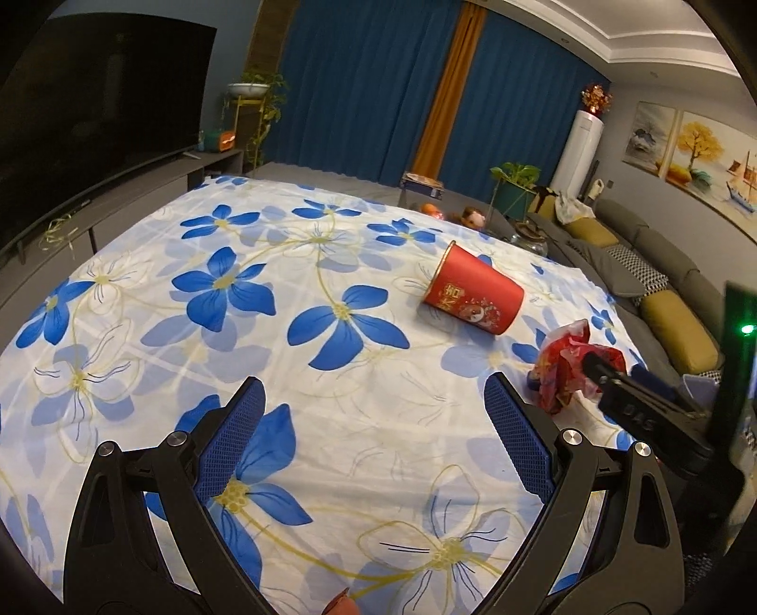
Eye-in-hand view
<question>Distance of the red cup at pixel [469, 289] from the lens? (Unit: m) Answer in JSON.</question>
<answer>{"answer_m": 0.237}</answer>
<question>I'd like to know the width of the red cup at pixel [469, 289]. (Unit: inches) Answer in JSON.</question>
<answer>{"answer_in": 2.2}</answer>
